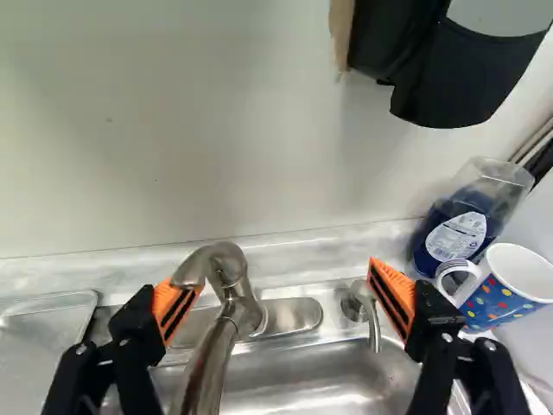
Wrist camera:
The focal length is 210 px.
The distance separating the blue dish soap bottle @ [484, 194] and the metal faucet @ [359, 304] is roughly 23.4 centimeters.
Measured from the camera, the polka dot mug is 24.4 centimeters away.
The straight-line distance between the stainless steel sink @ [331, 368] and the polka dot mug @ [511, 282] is 26.7 centimeters.
